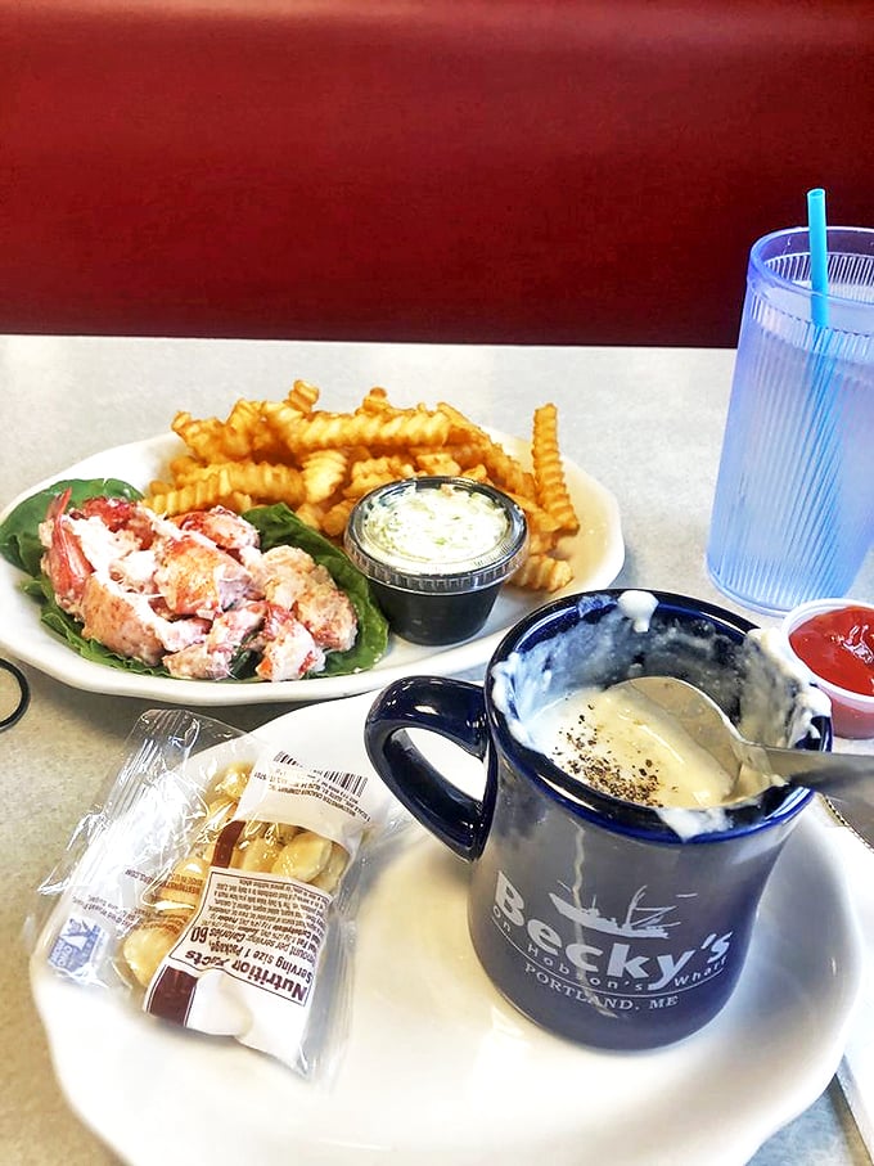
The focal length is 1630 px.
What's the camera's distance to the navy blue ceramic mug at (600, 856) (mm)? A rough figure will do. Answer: 376
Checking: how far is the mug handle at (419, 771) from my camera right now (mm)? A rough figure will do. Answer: 430
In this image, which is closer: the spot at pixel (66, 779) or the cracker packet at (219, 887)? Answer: cracker packet at (219, 887)
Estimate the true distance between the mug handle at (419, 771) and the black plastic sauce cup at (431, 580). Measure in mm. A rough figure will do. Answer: 137
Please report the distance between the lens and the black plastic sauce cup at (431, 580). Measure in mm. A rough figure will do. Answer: 557
